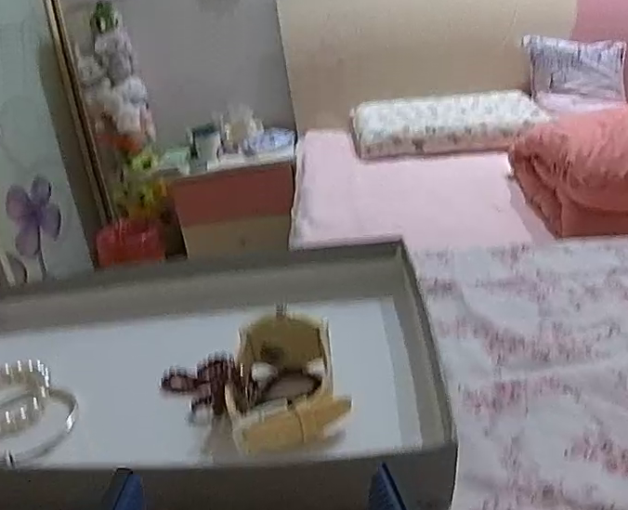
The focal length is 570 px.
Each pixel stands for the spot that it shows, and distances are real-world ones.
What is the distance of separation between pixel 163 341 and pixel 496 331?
0.695 feet

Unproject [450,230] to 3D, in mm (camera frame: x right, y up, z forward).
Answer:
(305, 59, 1266)

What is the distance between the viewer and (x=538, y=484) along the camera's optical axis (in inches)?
8.52

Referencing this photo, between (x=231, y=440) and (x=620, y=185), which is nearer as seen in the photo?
(x=231, y=440)

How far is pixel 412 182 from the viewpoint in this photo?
1581mm

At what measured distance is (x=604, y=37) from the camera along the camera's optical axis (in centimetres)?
198.3

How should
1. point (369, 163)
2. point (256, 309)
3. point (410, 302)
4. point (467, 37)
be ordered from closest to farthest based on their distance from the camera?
point (410, 302), point (256, 309), point (369, 163), point (467, 37)

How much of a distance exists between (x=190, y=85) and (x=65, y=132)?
0.54 meters

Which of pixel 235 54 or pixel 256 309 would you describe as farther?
pixel 235 54

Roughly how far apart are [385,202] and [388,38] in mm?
911

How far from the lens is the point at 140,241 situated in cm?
202.0

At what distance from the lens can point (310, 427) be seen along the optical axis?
10.00 inches

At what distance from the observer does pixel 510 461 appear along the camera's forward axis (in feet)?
0.76

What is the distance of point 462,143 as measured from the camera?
1.76m

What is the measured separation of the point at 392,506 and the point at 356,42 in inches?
84.96

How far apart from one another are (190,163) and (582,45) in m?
1.59

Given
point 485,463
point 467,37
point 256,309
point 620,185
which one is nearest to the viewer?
point 485,463

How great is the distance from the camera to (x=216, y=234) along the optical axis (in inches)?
81.89

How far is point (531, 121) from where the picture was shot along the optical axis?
5.713ft

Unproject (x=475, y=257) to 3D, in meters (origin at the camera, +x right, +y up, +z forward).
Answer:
(0.123, 0.000, 0.426)

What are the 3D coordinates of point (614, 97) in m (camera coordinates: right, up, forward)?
(1.162, 0.640, 1.948)

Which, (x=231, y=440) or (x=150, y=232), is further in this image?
(x=150, y=232)

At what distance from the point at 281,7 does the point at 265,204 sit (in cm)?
77.1
